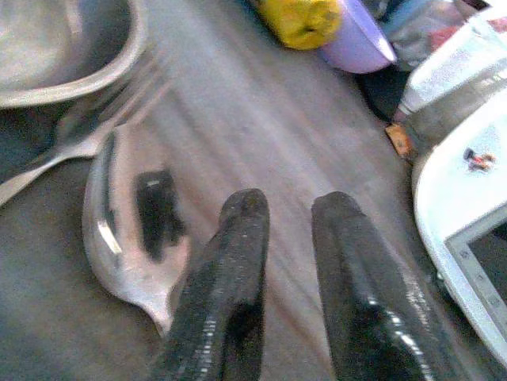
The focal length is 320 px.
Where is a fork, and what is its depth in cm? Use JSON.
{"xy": [123, 103], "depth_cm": 15.3}
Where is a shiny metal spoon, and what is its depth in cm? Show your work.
Position in the image: (136, 238)
Edges: (109, 137), (160, 334)
Size in the image = sqrt((160 - 109)^2 + (334 - 137)^2) = 203 px
Actual size ≈ 7.7 cm
Distance = focal length * actual size / size in the image = 320 * 7.7 / 203 = 12.1 cm
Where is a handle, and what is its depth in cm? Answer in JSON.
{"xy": [9, 188], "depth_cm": 10.4}
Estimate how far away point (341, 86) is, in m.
0.418
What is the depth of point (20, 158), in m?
0.110
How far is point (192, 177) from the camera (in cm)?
16.2
